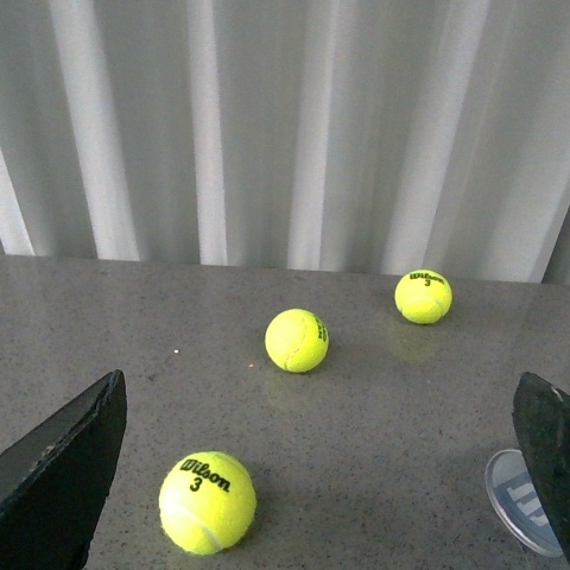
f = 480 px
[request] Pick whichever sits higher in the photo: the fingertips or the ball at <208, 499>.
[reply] The fingertips are higher in the photo.
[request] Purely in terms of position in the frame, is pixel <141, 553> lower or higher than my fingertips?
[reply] Pixel <141, 553> is lower in the frame.
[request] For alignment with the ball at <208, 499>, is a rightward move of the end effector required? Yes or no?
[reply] no
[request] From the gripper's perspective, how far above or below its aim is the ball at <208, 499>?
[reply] About 8.0 inches down.
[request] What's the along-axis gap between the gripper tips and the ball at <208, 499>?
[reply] Approx. 4.8 inches.
